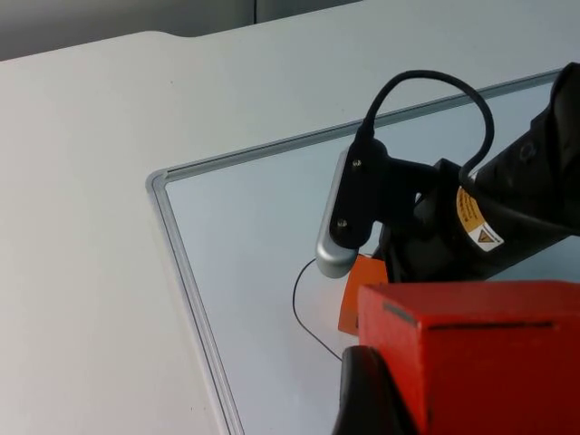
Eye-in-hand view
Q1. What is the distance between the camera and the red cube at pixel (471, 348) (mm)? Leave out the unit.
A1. 89

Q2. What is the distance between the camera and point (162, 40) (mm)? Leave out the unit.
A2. 673

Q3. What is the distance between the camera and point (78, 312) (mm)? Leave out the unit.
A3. 473

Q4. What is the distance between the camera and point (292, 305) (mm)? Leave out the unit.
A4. 481

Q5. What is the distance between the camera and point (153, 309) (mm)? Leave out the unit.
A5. 478

